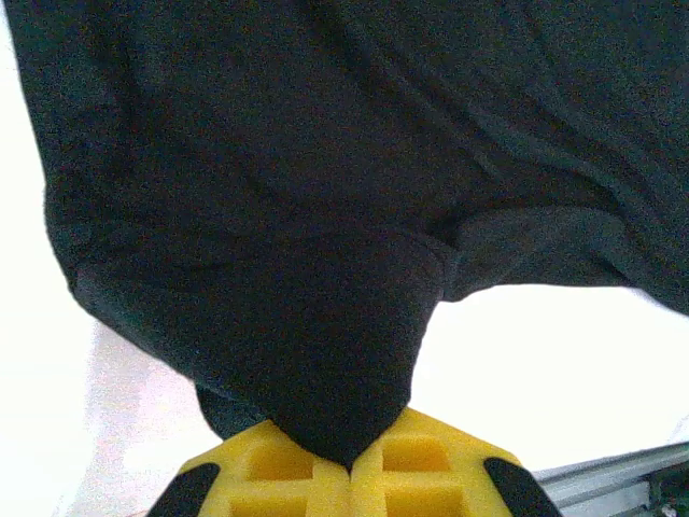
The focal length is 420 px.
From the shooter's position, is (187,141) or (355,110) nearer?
(187,141)

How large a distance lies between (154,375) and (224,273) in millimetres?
69

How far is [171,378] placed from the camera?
234 millimetres

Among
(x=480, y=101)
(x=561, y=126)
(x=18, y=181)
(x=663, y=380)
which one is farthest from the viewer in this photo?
(x=663, y=380)

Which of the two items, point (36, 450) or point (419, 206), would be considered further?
point (419, 206)

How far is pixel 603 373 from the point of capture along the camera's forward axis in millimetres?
396

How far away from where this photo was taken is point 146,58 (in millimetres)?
224

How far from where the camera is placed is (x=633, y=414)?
41.6 centimetres

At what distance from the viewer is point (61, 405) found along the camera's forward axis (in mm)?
211

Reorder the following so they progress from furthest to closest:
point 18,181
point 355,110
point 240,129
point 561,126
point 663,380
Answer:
1. point 663,380
2. point 561,126
3. point 355,110
4. point 240,129
5. point 18,181

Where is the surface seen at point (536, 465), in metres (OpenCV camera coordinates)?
(0.164, 0.178, 0.358)

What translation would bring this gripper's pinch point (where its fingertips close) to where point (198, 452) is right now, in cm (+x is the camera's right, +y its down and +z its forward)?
(-8.5, 7.6, 14.6)

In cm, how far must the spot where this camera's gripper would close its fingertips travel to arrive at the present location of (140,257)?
16.2

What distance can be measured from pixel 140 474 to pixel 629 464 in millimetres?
442

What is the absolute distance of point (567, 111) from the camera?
347mm

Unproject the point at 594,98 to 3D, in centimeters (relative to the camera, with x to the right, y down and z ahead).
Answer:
(21.6, -13.8, 36.3)

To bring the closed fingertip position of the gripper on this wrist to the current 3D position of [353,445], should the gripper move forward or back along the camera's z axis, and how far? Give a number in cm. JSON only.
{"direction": "back", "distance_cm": 2.5}

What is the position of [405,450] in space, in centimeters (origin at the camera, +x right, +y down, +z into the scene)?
(1.0, 3.3, 7.3)

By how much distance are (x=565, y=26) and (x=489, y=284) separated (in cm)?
23.4

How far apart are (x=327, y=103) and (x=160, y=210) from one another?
4.82 inches

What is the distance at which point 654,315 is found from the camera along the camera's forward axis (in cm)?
43.0

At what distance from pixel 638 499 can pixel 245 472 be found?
0.516 meters

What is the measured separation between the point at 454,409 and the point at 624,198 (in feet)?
0.798

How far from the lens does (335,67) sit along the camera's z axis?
273 millimetres

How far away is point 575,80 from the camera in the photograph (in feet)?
1.163

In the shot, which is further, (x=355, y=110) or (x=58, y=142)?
(x=355, y=110)

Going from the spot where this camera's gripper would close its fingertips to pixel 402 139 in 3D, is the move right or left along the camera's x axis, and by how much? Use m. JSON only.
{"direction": "right", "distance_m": 0.038}
